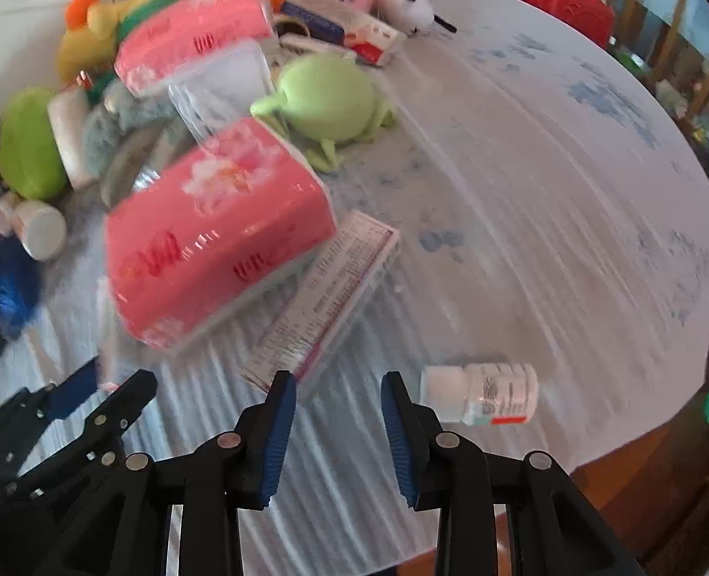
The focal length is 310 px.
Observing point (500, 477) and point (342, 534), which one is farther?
point (342, 534)

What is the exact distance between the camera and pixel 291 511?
0.122 meters

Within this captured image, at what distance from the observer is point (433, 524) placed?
0.371 ft

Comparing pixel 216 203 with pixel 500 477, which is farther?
pixel 216 203

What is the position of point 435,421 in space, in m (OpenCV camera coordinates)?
(0.025, 0.040, 0.087)

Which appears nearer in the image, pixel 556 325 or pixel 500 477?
pixel 500 477

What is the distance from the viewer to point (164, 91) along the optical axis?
158 millimetres

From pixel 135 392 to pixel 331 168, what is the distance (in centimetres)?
17.1

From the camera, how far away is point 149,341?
123 mm

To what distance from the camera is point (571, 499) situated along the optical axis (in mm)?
50

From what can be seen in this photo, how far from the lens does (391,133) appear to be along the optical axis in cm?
19.5

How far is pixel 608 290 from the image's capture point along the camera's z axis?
0.141 m

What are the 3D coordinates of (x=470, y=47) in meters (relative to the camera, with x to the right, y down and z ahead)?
(0.124, -0.251, 0.240)

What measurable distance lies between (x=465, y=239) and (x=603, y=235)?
0.334 feet

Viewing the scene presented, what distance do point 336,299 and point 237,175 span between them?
0.073 m

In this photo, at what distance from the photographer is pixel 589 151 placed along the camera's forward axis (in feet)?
0.586

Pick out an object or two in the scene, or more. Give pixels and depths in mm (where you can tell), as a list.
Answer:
- pink tissue pack (217, 231): 121 mm
- red case (569, 2)
- light-green plush (330, 99): 150 mm
- slim printed box (330, 303): 134 mm
- small white pill bottle (482, 394): 117 mm

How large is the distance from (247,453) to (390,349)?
0.087 metres
